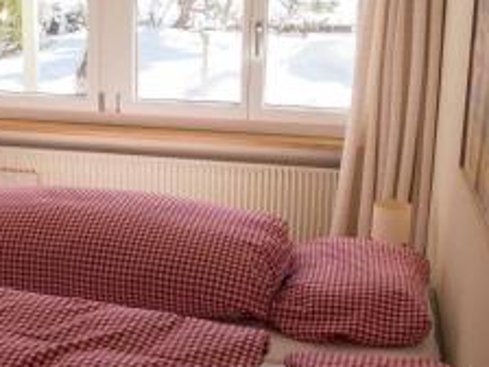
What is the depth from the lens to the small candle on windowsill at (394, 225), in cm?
306.2
